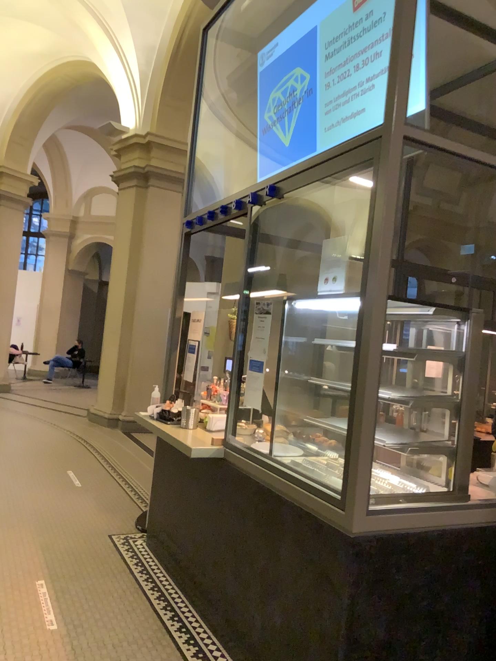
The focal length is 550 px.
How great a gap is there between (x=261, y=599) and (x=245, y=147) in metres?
3.20

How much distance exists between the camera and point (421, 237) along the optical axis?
3059 millimetres

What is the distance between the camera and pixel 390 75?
7.11 ft

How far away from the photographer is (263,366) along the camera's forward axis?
301 cm

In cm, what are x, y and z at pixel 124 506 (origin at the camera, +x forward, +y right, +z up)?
(491, -110, -163)

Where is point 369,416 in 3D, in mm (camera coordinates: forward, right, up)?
(2137, 474, -358)

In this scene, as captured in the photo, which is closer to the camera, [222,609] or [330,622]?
[330,622]

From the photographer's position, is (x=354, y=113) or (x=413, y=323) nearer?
(x=413, y=323)

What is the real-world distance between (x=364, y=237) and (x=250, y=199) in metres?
1.23

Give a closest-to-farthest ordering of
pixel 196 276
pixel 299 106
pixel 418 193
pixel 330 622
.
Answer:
1. pixel 330 622
2. pixel 418 193
3. pixel 299 106
4. pixel 196 276

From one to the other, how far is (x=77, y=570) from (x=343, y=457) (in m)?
2.30

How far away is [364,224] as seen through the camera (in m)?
2.47

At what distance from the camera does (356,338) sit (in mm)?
2166

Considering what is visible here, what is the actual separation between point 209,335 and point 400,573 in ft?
7.85

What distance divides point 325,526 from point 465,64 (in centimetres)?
252

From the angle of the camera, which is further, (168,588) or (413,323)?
(168,588)

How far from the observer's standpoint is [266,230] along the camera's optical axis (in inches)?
145

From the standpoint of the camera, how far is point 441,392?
2713mm

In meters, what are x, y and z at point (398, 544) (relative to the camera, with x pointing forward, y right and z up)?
(2.20, 0.60, -0.89)

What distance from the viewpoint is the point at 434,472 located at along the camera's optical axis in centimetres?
268

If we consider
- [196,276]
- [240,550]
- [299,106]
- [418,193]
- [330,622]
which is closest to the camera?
[330,622]

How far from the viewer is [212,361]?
416 centimetres

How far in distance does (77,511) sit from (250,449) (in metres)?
2.24
